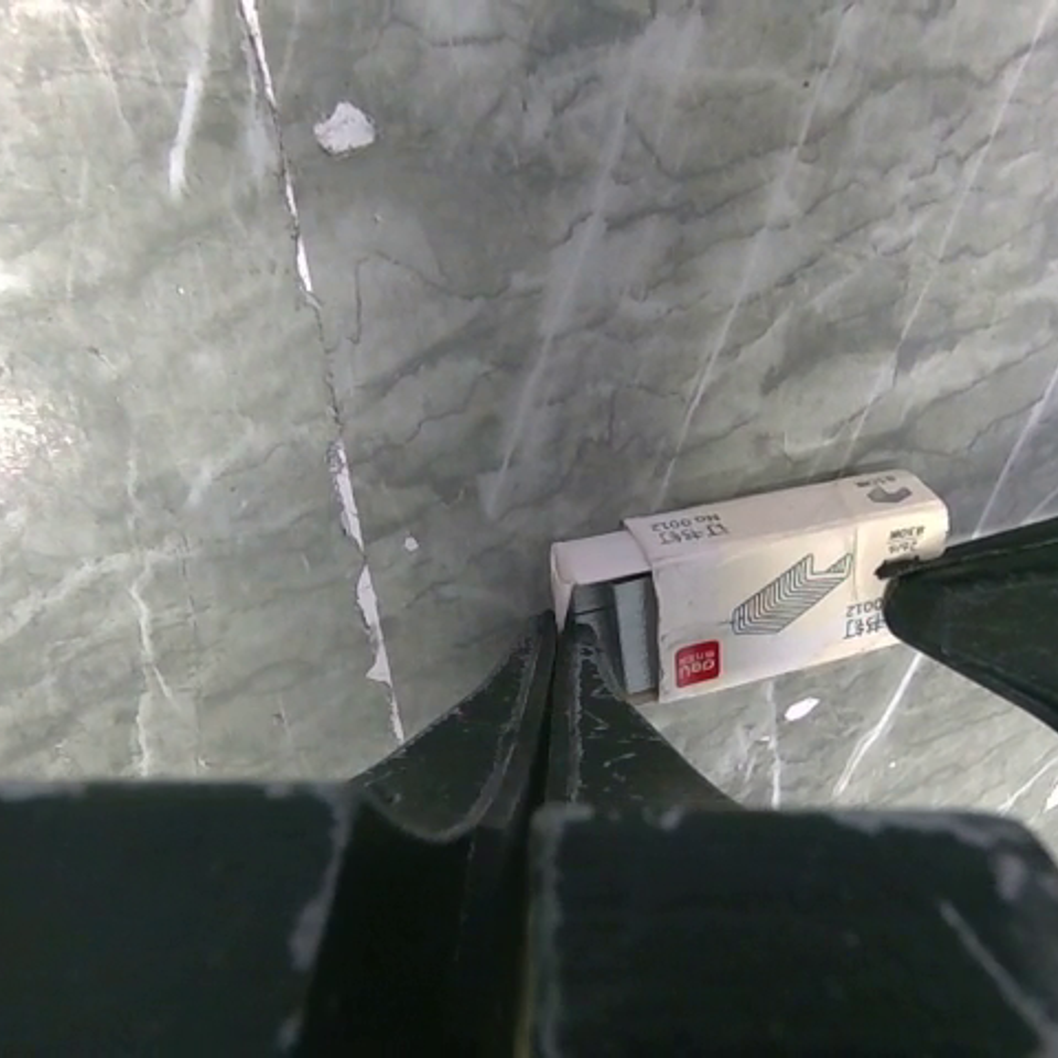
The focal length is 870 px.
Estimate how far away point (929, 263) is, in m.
0.15
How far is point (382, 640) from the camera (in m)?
0.15
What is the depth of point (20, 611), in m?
0.12
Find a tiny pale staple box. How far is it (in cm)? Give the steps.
Position in the image: (710, 596)
Edges: (739, 498), (772, 675)
Apparent size = √((772 - 739)² + (675 - 498)²) = 180 px
Actual size ≈ 3.3 cm
Distance = focal length · actual size / apparent size = 870 · 3.3 / 180 = 15.9 cm
